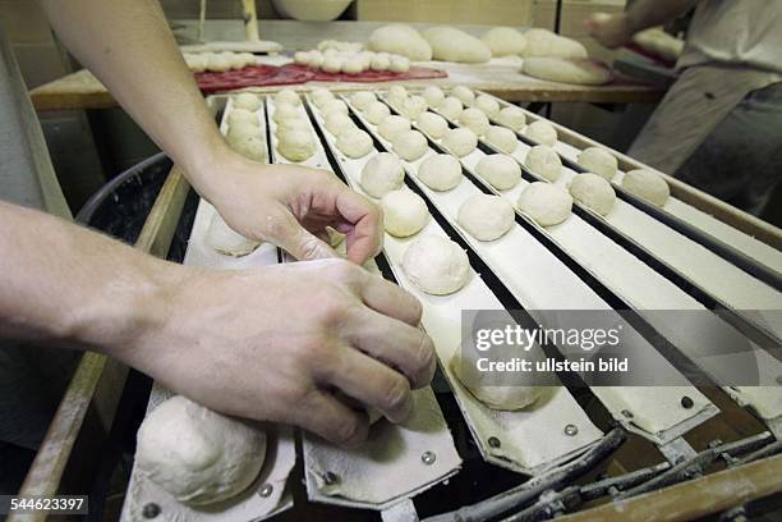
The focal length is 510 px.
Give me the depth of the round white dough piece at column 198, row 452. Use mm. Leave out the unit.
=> 250
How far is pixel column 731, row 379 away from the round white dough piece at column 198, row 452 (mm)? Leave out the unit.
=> 321
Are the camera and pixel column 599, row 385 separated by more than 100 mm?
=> yes
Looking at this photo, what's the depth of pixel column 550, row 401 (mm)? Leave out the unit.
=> 321
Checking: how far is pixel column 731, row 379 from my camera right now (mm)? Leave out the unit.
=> 327
